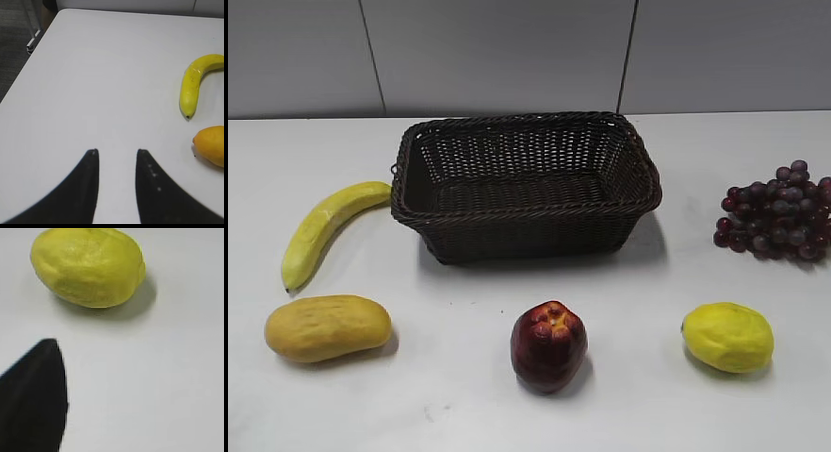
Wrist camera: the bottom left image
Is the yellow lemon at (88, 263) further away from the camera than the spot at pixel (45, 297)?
nope

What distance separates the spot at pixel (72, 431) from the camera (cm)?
The camera is 36.5cm from the spot at pixel (72, 431).

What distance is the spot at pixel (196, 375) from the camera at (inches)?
That's 14.6in.

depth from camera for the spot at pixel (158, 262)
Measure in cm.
Somewhere near 42.9cm.

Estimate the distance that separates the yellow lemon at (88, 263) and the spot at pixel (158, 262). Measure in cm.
That's roughly 8.6cm.

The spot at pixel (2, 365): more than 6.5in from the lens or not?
yep

